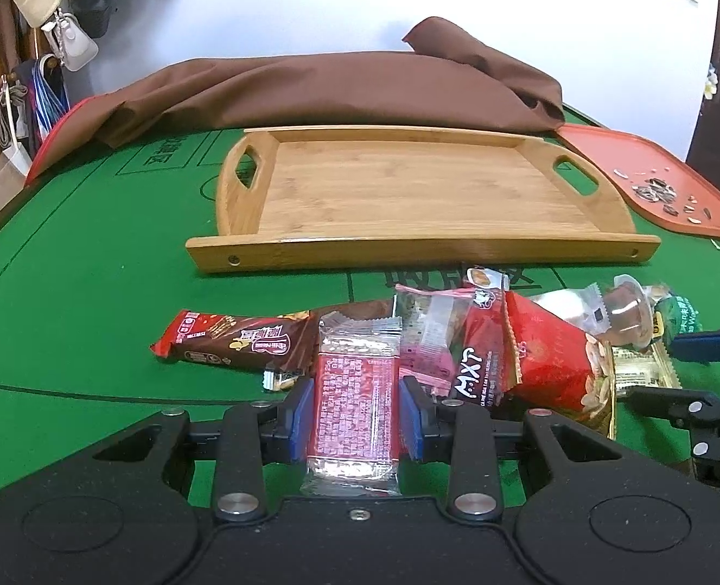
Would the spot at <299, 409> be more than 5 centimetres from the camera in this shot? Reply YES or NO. YES.
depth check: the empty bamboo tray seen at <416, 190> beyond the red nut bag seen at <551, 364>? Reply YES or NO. YES.
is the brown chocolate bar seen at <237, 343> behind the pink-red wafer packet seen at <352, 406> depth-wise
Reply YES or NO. YES.
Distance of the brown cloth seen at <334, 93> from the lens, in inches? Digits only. 20.8
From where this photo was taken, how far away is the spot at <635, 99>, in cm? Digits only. 102.7
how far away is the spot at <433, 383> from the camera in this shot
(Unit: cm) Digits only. 19.5
